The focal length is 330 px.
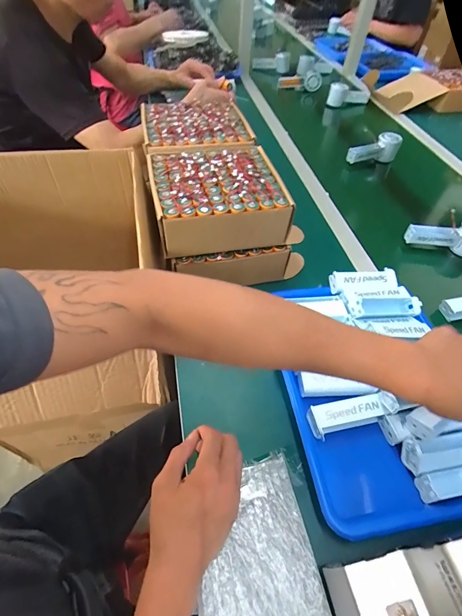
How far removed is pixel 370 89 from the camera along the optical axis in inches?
43.48

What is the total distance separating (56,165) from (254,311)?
597mm

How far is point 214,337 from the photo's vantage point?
25.1 centimetres

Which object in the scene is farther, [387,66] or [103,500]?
[387,66]

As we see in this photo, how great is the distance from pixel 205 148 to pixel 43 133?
516 mm

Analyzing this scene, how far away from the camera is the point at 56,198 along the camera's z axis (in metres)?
0.702

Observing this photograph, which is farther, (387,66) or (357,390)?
(387,66)

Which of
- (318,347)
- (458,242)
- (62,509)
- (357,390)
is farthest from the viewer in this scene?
(458,242)

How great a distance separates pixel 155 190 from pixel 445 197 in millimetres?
1280

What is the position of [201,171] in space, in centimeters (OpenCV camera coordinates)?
(-4.6, -20.7, 49.8)

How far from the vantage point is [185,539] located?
0.300m

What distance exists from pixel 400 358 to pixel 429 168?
1.257 metres

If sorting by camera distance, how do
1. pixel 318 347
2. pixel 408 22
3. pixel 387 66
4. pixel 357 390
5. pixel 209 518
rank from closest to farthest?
pixel 318 347 < pixel 209 518 < pixel 357 390 < pixel 387 66 < pixel 408 22

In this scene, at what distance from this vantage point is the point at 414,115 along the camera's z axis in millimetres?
1086

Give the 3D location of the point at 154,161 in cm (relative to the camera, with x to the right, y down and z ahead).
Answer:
(-12.5, -23.8, 53.3)

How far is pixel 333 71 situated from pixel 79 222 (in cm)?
114.6

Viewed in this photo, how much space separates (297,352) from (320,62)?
139.3cm

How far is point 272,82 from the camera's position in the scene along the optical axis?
1304 mm

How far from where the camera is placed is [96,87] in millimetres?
1283

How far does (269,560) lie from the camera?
0.335 m

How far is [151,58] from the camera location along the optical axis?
3.862ft

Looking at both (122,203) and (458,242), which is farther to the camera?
(122,203)

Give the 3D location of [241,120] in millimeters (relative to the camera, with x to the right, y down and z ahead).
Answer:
(19, -357, 624)
